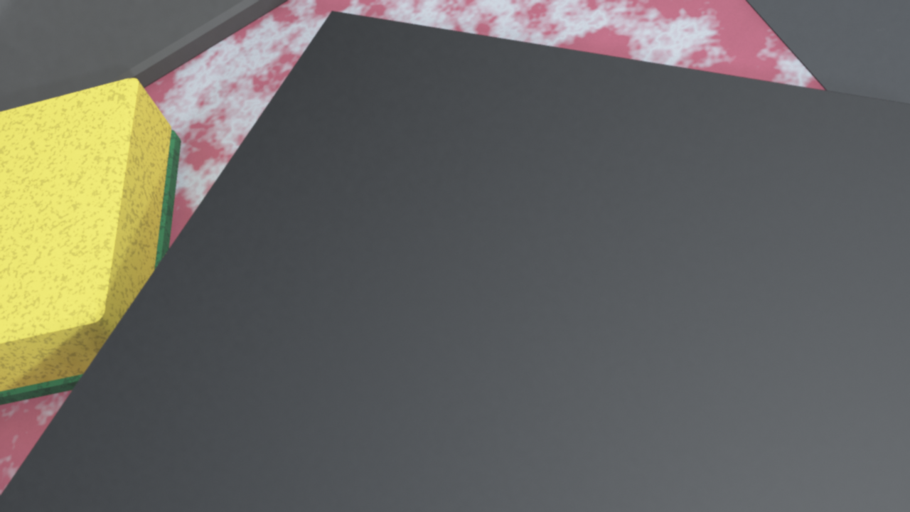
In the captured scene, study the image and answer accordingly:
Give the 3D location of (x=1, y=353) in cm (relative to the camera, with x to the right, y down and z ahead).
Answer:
(-12.7, 2.7, 32.5)

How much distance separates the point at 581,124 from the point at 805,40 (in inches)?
3.74

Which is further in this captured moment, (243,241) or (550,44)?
(550,44)

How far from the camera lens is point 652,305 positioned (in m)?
0.250

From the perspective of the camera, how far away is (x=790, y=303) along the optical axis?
9.48 inches

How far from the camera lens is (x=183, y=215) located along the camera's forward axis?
1.221 feet

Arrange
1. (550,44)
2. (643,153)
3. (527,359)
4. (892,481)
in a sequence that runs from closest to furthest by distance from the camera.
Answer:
(892,481)
(527,359)
(643,153)
(550,44)

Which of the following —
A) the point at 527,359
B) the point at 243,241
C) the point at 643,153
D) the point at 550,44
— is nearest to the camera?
the point at 527,359

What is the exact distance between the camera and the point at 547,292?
259 mm

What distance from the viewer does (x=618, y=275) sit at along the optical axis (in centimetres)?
25.7

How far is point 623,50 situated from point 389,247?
12.1 cm

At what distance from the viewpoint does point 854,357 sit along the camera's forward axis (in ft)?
0.754

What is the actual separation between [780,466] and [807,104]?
0.298ft

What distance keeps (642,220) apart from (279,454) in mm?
96

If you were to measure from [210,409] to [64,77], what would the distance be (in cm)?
19.6

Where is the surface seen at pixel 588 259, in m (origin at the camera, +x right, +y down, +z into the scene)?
(0.030, 0.001, 0.261)

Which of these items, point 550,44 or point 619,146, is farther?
point 550,44

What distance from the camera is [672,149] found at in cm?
27.2

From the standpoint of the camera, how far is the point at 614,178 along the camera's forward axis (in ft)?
0.893

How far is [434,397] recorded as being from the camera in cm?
25.2

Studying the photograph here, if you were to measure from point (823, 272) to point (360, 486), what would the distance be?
107 mm

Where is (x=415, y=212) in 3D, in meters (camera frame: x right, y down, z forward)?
(-0.010, -0.010, 0.283)
